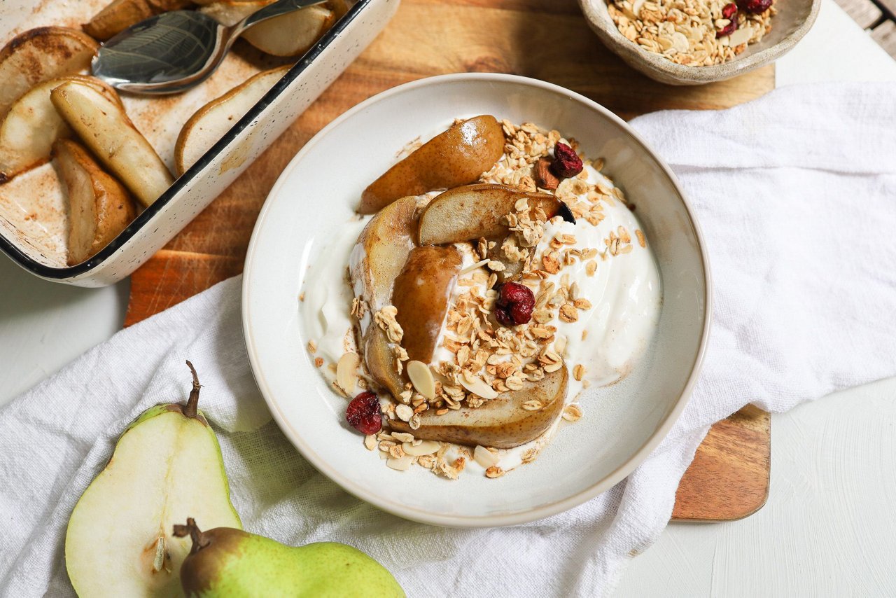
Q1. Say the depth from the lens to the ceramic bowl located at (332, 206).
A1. I'd say 0.440m.

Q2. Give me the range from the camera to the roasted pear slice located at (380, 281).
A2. The camera is 0.399m from the roasted pear slice located at (380, 281).

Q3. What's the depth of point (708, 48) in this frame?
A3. Somewhere near 0.446m.

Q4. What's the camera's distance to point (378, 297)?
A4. Close to 0.397m.

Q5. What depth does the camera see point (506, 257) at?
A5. I'd estimate 0.402m.

